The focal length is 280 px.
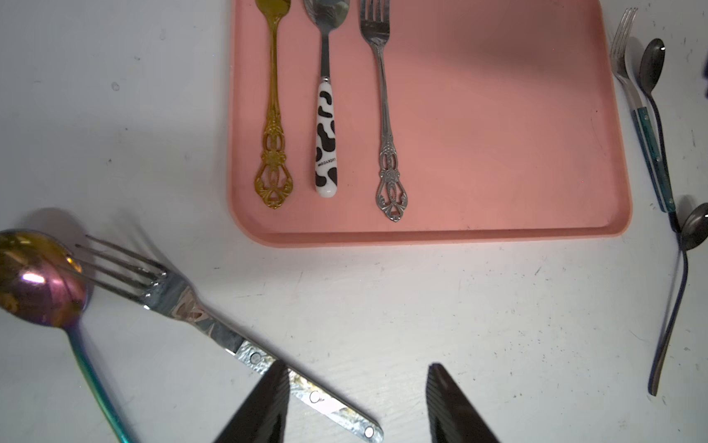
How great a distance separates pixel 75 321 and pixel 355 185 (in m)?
0.186

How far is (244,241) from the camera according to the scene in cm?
19.3

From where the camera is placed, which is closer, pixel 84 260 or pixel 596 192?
pixel 84 260

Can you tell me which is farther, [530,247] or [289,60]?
[530,247]

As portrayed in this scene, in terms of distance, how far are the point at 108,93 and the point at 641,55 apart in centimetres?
54.7

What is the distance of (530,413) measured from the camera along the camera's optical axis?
0.775 ft

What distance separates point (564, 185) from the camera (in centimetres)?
27.2

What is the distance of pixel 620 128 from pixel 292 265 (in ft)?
1.185

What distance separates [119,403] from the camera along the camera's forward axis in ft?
0.550

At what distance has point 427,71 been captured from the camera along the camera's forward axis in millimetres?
244

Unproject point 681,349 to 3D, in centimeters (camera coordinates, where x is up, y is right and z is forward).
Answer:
(-12.8, 35.1, 29.1)

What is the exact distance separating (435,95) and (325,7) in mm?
111

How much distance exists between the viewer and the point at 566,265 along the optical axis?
0.865 ft

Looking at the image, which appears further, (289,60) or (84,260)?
(289,60)

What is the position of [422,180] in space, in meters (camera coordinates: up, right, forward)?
(0.032, 0.058, 0.231)

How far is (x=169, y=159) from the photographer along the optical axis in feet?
0.613

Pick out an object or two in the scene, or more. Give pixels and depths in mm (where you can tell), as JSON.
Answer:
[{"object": "iridescent spoon", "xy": [28, 277]}, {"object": "gold fork", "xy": [273, 93], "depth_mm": 205}, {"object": "silver fork", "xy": [382, 101], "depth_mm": 228}]

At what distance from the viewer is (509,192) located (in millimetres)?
253
